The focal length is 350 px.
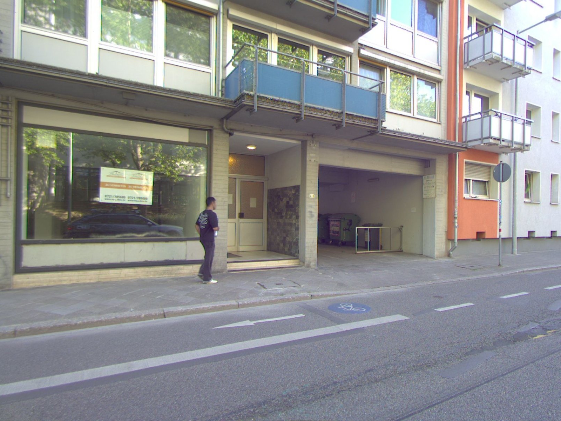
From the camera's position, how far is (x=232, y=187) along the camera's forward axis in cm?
1112

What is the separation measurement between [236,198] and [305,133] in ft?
10.4

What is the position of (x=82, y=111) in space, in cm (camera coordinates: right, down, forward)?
(-395, -192, 724)

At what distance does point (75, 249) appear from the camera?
283 inches

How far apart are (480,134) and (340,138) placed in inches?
208

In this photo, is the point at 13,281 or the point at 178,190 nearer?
the point at 13,281

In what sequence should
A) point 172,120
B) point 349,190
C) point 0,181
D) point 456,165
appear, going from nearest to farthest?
point 0,181, point 172,120, point 456,165, point 349,190

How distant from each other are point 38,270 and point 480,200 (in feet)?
44.5

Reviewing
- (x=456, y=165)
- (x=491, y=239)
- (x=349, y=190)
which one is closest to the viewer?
(x=456, y=165)

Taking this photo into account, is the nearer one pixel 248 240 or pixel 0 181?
pixel 0 181

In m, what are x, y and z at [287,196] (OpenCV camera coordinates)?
(0.23, -0.38, 10.04)

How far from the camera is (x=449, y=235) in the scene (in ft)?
39.0

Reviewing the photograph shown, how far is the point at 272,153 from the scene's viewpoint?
11.2m

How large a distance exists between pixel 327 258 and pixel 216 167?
4.23 meters

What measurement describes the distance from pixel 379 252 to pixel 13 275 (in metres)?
10.1

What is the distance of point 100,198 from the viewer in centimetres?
742

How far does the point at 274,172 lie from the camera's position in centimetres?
1100

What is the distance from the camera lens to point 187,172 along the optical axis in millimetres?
9823

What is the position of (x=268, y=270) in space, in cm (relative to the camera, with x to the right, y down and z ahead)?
(-28, 143, 855)

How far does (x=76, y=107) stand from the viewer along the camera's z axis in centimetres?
716

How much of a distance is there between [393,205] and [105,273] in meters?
10.4

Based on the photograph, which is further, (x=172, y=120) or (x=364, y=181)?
(x=364, y=181)

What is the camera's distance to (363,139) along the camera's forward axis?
10.3m
